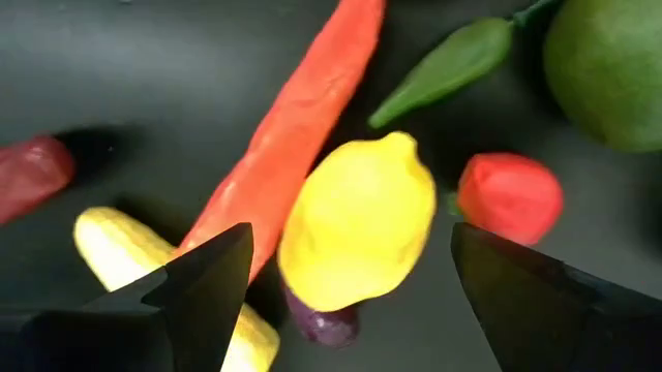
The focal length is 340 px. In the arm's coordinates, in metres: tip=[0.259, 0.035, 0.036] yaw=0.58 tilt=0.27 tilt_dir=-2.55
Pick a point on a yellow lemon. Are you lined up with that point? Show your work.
Yellow lemon: pixel (357, 222)
Spot straight below the gripper: (361, 242)
Gap right in the image ≈ -0.002 m
Gap up in the image ≈ 0.006 m
Image right, in the arm's axes = (cos(yaw), sin(yaw)) = (cos(0.58), sin(0.58)) = (0.836, 0.548)
Image up, in the arm's axes = (-sin(yaw), cos(yaw)) = (-0.548, 0.836)
Move = gap right × image right + gap up × image up = -0.002 × (0.836, 0.548) + 0.006 × (-0.548, 0.836) = (-0.005, 0.004) m
New position = tip + move = (0.259, 0.035) + (-0.005, 0.004) = (0.254, 0.039) m
Length of the move = √((-0.005)² + 0.004²) = 0.006 m
Lined up (within 0.02 m)? 0.006 < 0.02, so yes
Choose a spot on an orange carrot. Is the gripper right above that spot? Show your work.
Orange carrot: pixel (290, 133)
Spot straight below the gripper: (361, 242)
Gap right in the image ≈ -0.032 m
Gap up in the image ≈ 0.030 m
Image right, in the arm's axes = (cos(yaw), sin(yaw)) = (cos(0.58), sin(0.58)) = (0.836, 0.548)
Image up, in the arm's axes = (-sin(yaw), cos(yaw)) = (-0.548, 0.836)
Move = gap right × image right + gap up × image up = -0.032 × (0.836, 0.548) + 0.030 × (-0.548, 0.836) = (-0.043, 0.008) m
New position = tip + move = (0.259, 0.035) + (-0.043, 0.008) = (0.216, 0.043) m
Length of the move = √((-0.043)² + 0.008²) = 0.044 m
Lined up (within 0.02 m)? 0.044 ≥ 0.02, so no
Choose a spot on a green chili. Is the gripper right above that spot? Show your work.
Green chili: pixel (451, 67)
Spot straight below the gripper: (361, 242)
Gap right in the image ≈ 0.023 m
Gap up in the image ≈ 0.053 m
Image right, in the arm's axes = (cos(yaw), sin(yaw)) = (cos(0.58), sin(0.58)) = (0.836, 0.548)
Image up, in the arm's axes = (-sin(yaw), cos(yaw)) = (-0.548, 0.836)
Move = gap right × image right + gap up × image up = 0.023 × (0.836, 0.548) + 0.053 × (-0.548, 0.836) = (-0.010, 0.057) m
New position = tip + move = (0.259, 0.035) + (-0.010, 0.057) = (0.249, 0.092) m
Length of the move = √((-0.010)² + 0.057²) = 0.058 m
Lined up (within 0.02 m)? 0.058 ≥ 0.02, so no
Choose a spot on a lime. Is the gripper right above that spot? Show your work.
Lime: pixel (610, 67)
Spot straight below the gripper: (361, 242)
Gap right in the image ≈ 0.060 m
Gap up in the image ≈ 0.054 m
Image right, in the arm's axes = (cos(yaw), sin(yaw)) = (cos(0.58), sin(0.58)) = (0.836, 0.548)
Image up, in the arm's axes = (-sin(yaw), cos(yaw)) = (-0.548, 0.836)
Move = gap right × image right + gap up × image up = 0.060 × (0.836, 0.548) + 0.054 × (-0.548, 0.836) = (0.021, 0.078) m
New position = tip + move = (0.259, 0.035) + (0.021, 0.078) = (0.280, 0.113) m
Length of the move = √(0.021² + 0.078²) = 0.081 m
Lined up (within 0.02 m)? 0.081 ≥ 0.02, so no
